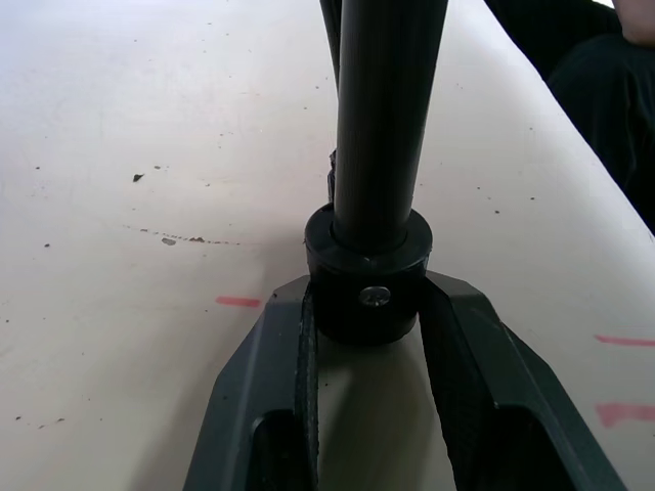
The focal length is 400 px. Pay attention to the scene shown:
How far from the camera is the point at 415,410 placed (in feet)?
0.299

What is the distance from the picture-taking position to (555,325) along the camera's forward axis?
0.109m

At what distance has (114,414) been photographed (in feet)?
0.290

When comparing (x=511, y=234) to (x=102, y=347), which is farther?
(x=511, y=234)

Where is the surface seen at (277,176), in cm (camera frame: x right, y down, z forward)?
(-1.8, -2.5, 14.8)

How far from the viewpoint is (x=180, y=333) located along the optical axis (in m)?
0.102

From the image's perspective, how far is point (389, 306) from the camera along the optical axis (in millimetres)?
84

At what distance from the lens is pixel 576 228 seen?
0.140 m

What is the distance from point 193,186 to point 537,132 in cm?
15.3

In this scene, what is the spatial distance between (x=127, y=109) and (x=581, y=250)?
18.7 centimetres

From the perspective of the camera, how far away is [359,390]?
0.309ft

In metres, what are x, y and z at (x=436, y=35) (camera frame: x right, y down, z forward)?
(0.016, -0.031, 0.060)

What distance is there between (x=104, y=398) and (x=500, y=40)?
289 mm

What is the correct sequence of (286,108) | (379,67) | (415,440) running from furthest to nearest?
(286,108) → (415,440) → (379,67)

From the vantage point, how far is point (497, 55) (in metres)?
0.242

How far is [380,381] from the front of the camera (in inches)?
3.76

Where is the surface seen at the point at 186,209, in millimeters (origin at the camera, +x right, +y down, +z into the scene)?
(-46, -12, 133)

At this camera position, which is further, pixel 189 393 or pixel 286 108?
pixel 286 108

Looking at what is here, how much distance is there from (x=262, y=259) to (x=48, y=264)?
61 mm

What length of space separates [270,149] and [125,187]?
0.055 meters

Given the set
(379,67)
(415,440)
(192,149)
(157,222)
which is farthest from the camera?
(192,149)

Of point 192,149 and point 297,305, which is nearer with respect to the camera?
point 297,305

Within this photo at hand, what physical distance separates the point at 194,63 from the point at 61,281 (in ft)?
0.471
